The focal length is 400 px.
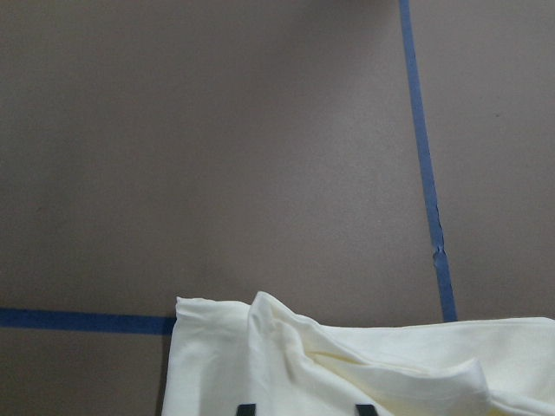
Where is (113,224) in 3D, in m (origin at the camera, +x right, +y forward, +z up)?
(-0.103, 0.252, -0.009)

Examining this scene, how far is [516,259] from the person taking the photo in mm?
291

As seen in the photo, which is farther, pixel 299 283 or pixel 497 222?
pixel 497 222

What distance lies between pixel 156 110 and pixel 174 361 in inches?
6.80

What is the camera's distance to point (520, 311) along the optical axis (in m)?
0.275

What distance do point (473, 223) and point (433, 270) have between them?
0.054 m

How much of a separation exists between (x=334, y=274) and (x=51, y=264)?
0.564 ft

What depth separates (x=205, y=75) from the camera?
0.310 metres

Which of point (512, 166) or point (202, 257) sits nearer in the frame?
point (202, 257)

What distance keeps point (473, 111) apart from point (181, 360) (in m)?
0.301

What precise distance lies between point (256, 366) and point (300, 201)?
0.115 m

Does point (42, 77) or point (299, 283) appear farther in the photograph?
point (42, 77)

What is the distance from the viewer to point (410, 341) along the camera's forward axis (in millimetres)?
248

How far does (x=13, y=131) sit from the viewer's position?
265 millimetres

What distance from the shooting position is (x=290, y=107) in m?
0.311

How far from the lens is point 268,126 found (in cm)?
30.0

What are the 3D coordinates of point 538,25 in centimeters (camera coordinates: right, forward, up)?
(26.3, 40.4, 18.7)

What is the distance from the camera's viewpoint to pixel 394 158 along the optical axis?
30.9cm

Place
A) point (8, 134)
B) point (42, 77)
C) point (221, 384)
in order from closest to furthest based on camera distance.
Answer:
point (221, 384), point (8, 134), point (42, 77)

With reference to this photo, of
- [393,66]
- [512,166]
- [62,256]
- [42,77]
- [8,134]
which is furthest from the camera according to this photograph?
[393,66]

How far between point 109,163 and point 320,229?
14.7cm

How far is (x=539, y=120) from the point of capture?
35.2cm

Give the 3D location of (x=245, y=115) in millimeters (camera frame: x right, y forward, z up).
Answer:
(-24, 301, 71)
